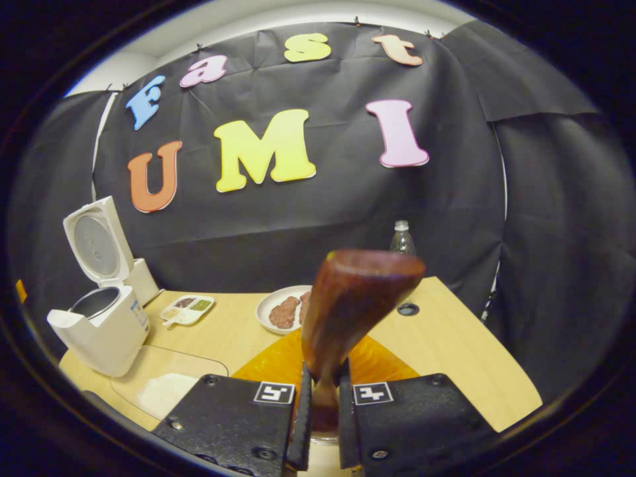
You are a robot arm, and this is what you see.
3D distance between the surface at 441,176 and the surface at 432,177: 3.7 cm
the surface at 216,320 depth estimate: 47.7 cm
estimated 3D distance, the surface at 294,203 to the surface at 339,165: 19.5 cm
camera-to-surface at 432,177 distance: 60.9 cm
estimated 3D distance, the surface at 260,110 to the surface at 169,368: 87.7 cm
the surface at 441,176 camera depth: 60.7 cm
